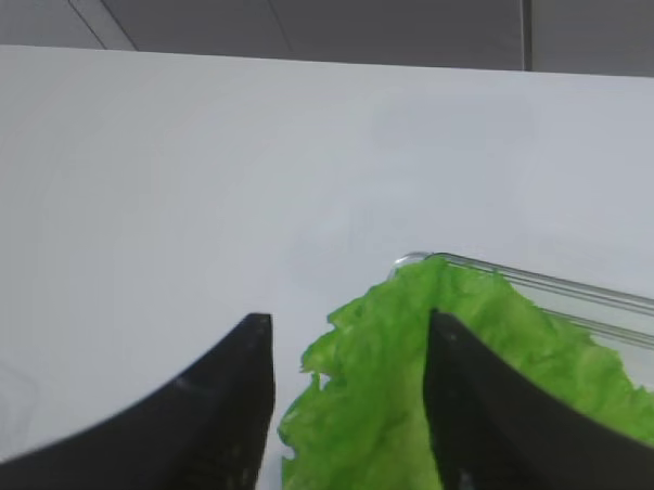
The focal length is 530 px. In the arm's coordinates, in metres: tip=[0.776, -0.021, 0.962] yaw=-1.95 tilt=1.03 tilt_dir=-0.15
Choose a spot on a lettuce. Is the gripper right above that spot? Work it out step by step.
Lettuce: at (362, 465)
Going straight down, the gripper lands at: (393, 432)
Error right in the image ≈ -0.008 m
Error up in the image ≈ -0.009 m
Image right, in the arm's axes = (cos(yaw), sin(yaw)) = (cos(-1.95), sin(-1.95)) = (-0.370, -0.929)
Image up, in the arm's axes = (-sin(yaw), cos(yaw)) = (0.929, -0.370)
Move = error right × image right + error up × image up = -0.008 × (-0.370, -0.929) + (-0.009) × (0.929, -0.370) = (-0.005, 0.011) m
Target = tip + move = (0.776, -0.021) + (-0.005, 0.011) = (0.771, -0.010) m
Distance to move = √((-0.005)² + 0.011²) = 0.012 m
Lined up (within 0.02 m)? 0.012 < 0.02, so yes
